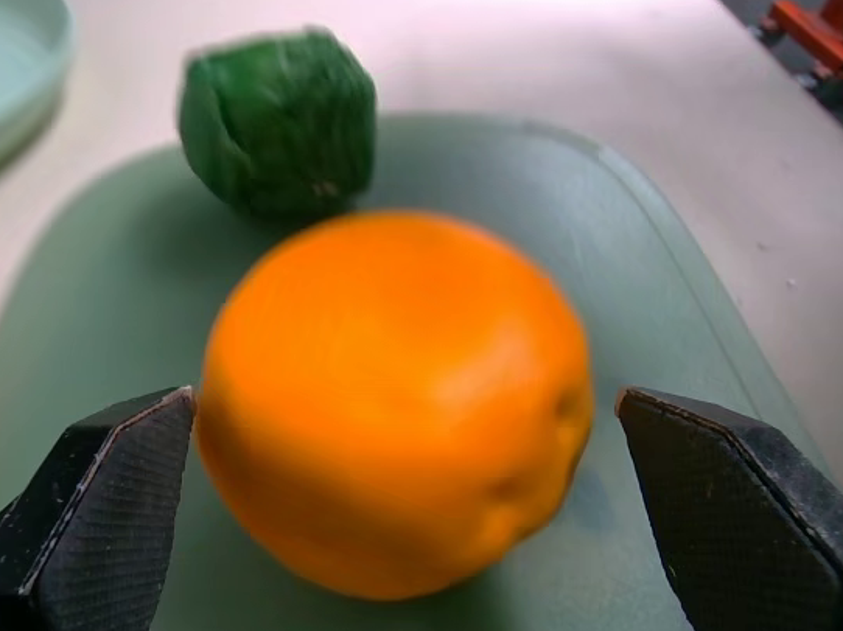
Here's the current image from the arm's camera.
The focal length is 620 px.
[request] Sweeping your gaze up the frame from its lower edge, which would you notice first, the bumpy green ball or the orange @ (392,426)?
[reply] The orange.
[request] If a sensor reports each object's distance from the lens in meters, which reading would be higher, the orange @ (392,426) or the bumpy green ball?
[reply] The bumpy green ball.
[request] For the bumpy green ball to come late in a sideways sweep across the picture, which side should the sweep start on, left or right?
[reply] Right.
